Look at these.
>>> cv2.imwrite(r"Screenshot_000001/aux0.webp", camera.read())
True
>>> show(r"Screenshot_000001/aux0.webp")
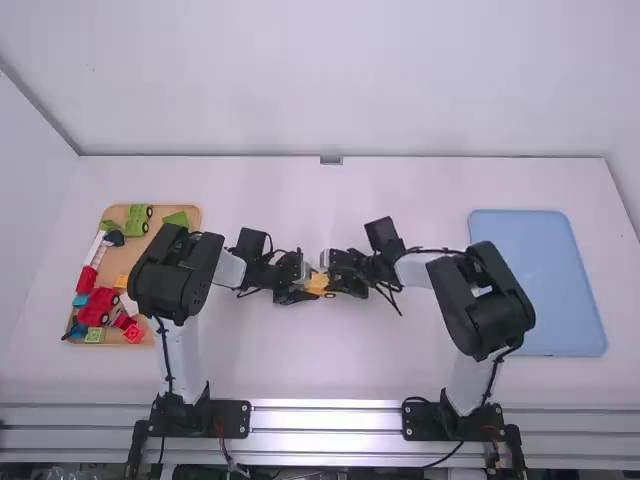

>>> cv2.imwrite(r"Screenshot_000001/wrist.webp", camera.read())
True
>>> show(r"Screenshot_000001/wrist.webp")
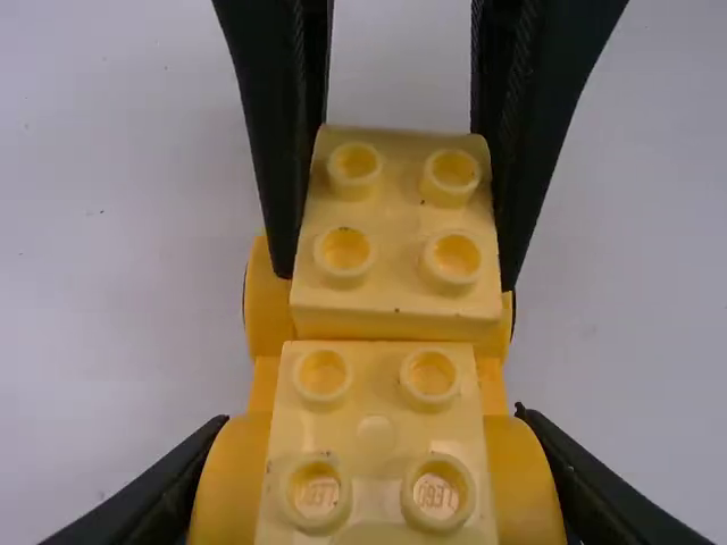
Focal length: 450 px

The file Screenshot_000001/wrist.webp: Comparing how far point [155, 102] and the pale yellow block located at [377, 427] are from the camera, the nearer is the pale yellow block located at [377, 427].
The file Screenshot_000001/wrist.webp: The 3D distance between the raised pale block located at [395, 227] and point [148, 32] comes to 217 millimeters.
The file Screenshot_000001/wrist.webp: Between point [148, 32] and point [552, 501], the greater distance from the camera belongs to point [148, 32].
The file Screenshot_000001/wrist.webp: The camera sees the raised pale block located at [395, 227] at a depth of 72 millimeters.
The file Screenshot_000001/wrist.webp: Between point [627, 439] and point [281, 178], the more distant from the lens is point [627, 439].
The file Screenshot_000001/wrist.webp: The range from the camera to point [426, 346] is 69 millimeters.
